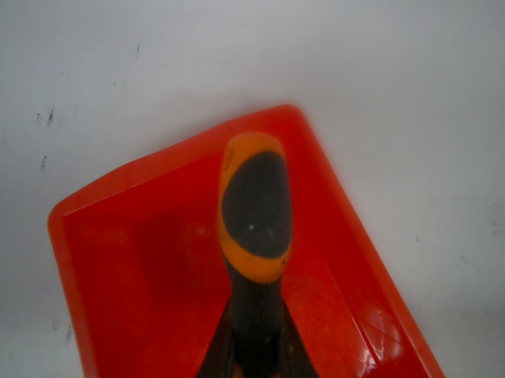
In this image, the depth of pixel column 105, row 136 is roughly seventeen centimetres.
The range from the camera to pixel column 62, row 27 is twenty centimetres.
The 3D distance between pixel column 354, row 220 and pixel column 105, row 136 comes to nineteen centimetres.
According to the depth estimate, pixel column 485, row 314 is fifteen centimetres from the camera.
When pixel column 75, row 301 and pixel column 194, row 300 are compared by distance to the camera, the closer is pixel column 75, row 301.
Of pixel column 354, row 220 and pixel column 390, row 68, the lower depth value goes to pixel column 354, row 220.
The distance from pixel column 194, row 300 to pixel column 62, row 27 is twenty-six centimetres.
